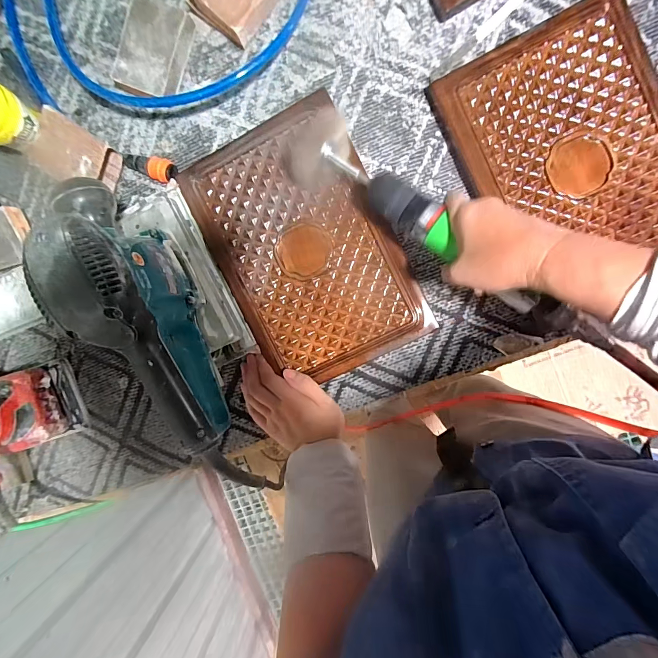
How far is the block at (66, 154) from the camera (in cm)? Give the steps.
Opposite edges: (36, 132), (117, 185)
Real size ≈ 11.9 cm
Size in the image = √((117 − 36)² + (185 − 132)²) = 97 px
Focal length ≈ 350 px
Distance = focal length × real size ÷ size in the image = 350 × 11.9 ÷ 97 = 42.9 cm
